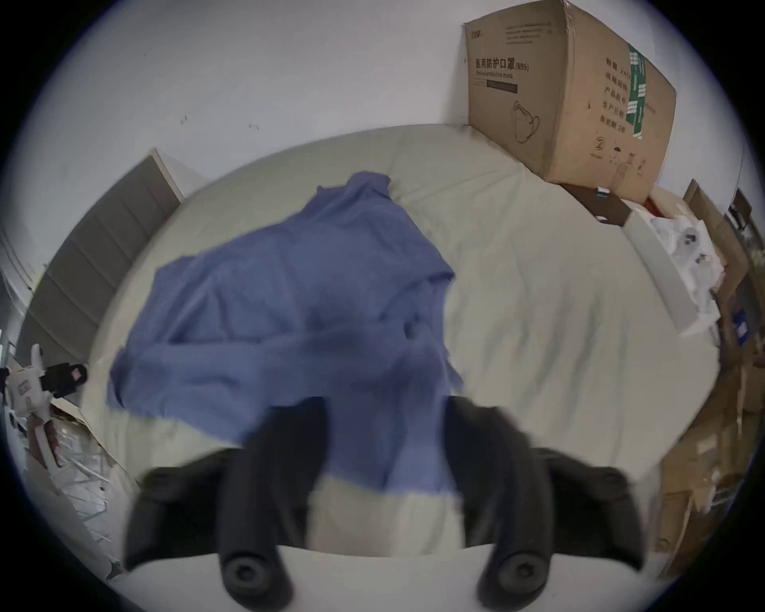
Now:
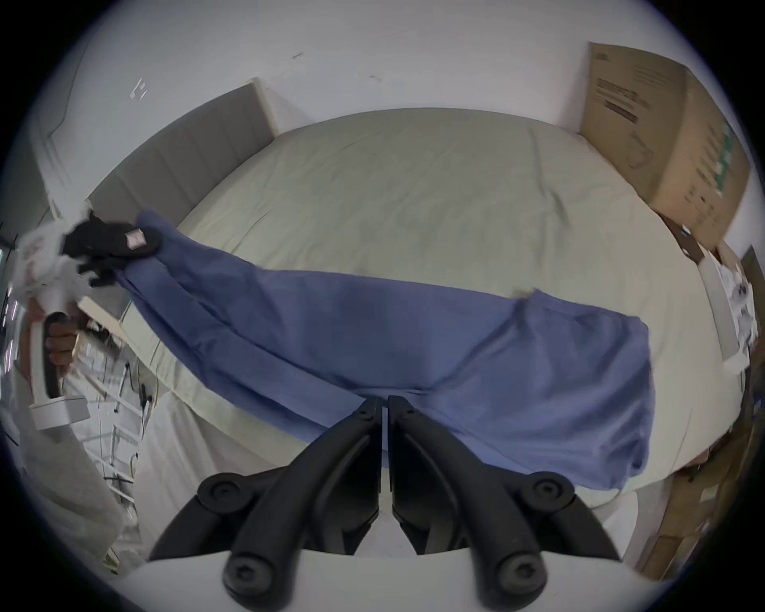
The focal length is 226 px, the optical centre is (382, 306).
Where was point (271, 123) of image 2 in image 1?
[174, 191]
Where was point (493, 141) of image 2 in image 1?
[348, 170]
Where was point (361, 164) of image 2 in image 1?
[220, 238]
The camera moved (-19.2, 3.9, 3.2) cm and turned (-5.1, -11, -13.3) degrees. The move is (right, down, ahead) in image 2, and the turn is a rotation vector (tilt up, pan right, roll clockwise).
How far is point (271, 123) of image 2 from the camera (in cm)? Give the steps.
Match in image 1: (174, 191)
Lens distortion: too large to triangulate
Estimated depth ≈ 84.8 cm
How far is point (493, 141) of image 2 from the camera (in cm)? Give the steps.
Match in image 1: (348, 170)
Lens distortion: too large to triangulate
Estimated depth ≈ 43.5 cm
